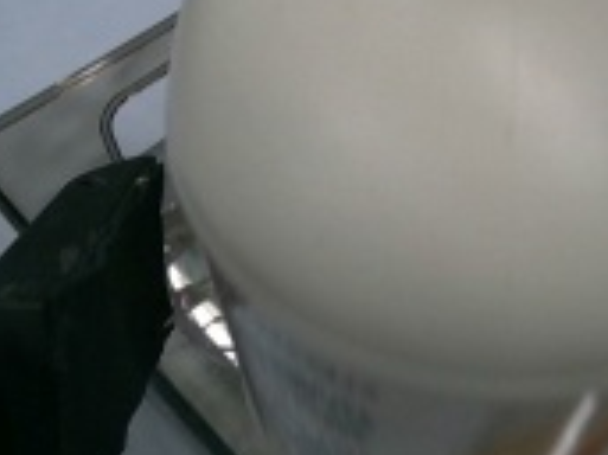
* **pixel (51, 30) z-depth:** 31.4 centimetres
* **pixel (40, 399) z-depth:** 7.1 centimetres
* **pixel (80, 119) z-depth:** 20.0 centimetres
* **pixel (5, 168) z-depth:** 18.3 centimetres
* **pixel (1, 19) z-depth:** 31.9 centimetres
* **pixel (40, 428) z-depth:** 7.2 centimetres
